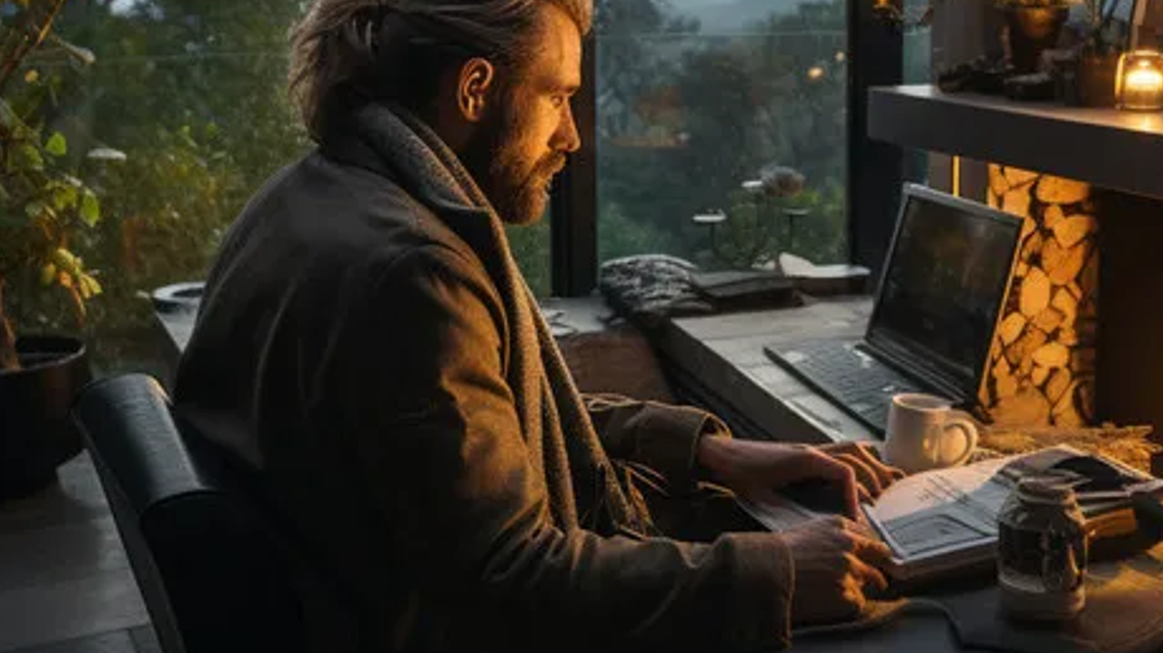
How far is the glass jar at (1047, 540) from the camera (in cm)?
149.6
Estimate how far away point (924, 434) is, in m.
2.008
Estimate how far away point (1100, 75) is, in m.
2.779
